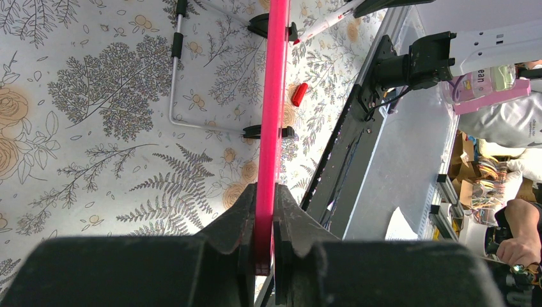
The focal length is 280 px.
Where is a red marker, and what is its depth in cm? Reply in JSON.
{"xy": [301, 89], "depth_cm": 43.4}
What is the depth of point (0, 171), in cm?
21.3
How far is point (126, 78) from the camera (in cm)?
27.2
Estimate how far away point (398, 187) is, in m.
0.681
